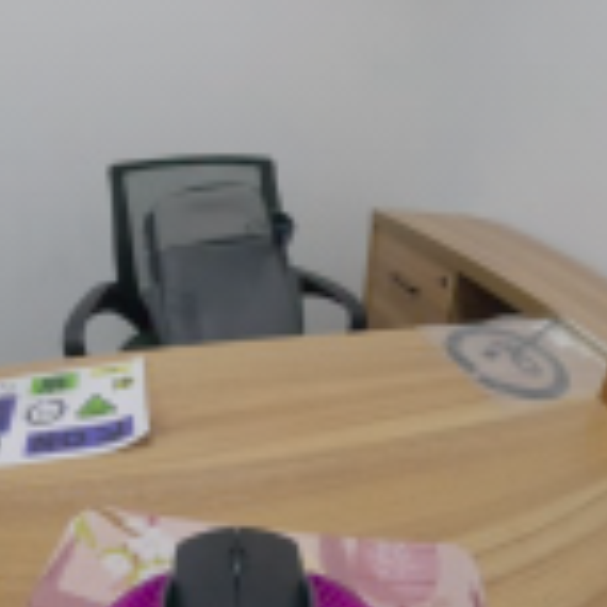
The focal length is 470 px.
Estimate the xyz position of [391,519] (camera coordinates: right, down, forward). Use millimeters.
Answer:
(60, 135, 274)

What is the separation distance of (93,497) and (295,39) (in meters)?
1.56

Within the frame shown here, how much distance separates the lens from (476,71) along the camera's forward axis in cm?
145.2

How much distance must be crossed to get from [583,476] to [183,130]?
4.673 ft

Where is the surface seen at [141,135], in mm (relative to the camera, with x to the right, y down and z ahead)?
(-490, -559, 1362)

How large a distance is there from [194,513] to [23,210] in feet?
4.59

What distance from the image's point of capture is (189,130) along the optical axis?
141.1cm

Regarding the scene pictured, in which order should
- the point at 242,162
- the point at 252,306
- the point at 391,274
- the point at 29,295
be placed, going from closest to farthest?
the point at 252,306 → the point at 242,162 → the point at 391,274 → the point at 29,295

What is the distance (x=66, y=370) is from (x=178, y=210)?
0.66 m

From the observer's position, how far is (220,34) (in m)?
1.33

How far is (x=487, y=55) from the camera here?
1.38 metres

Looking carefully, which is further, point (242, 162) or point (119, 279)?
point (242, 162)

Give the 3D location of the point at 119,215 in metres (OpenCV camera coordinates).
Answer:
(-0.425, -0.225, 1.040)

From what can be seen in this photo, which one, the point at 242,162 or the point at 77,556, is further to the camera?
the point at 242,162

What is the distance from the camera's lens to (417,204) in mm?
1776

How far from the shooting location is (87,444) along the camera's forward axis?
1.015 feet

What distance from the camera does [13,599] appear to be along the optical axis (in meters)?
0.18

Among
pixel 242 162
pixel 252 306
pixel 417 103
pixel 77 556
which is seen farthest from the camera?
pixel 417 103

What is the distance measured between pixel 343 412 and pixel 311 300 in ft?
4.49

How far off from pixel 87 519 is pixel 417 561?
205 mm

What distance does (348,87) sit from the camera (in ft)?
5.03

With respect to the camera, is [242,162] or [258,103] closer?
[242,162]

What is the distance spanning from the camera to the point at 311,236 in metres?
1.68
